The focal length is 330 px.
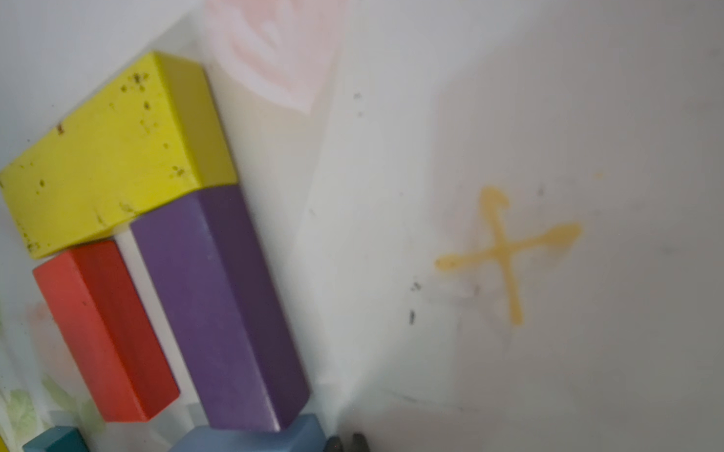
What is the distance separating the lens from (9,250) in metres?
0.145

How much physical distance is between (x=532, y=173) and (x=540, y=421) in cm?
5.0

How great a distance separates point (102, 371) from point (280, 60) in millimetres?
116

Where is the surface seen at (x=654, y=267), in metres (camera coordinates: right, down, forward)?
(0.051, 0.007, 0.059)

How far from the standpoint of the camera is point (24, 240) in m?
0.108

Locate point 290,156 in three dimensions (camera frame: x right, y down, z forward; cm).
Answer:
(-1.8, -1.5, 8.0)

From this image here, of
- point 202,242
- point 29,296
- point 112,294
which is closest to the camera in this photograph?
point 202,242

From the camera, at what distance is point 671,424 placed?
62mm

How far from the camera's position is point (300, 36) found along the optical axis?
73 mm

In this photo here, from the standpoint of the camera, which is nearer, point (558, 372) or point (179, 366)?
point (558, 372)

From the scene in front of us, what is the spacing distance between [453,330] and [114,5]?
0.387 feet

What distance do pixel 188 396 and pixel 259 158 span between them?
0.302 ft

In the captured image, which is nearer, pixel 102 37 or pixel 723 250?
pixel 723 250

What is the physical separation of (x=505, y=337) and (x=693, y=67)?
5.1cm

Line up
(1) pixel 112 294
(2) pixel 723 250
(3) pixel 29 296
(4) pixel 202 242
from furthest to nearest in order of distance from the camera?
(3) pixel 29 296, (1) pixel 112 294, (4) pixel 202 242, (2) pixel 723 250

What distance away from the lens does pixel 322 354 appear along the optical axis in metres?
0.089

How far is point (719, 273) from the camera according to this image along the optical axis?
5.7 centimetres

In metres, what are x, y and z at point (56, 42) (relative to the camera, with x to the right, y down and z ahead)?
(-0.094, -0.052, 0.101)

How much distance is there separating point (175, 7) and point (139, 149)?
0.034 metres

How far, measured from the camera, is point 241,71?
0.080 meters

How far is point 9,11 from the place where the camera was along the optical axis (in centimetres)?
10.6

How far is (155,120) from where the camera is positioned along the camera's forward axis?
75 mm

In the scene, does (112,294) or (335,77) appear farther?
(112,294)
